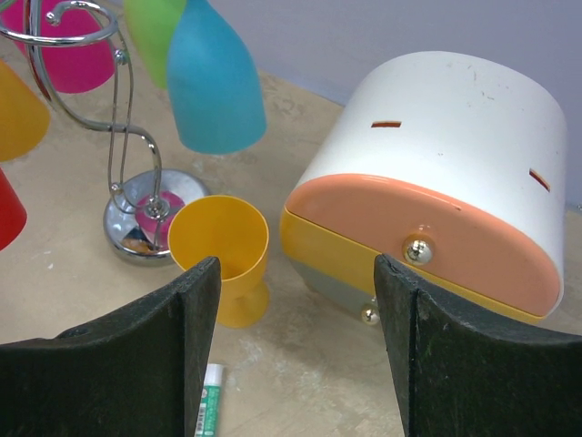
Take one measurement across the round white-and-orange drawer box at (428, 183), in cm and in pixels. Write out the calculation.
True size ≈ 19.7 cm
Edges: (302, 176), (564, 191)
Size in pixels = √((564 − 302)² + (191 − 176)²) = 262 px
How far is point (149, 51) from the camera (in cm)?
32.9
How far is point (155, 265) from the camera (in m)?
0.459
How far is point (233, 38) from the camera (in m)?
0.278
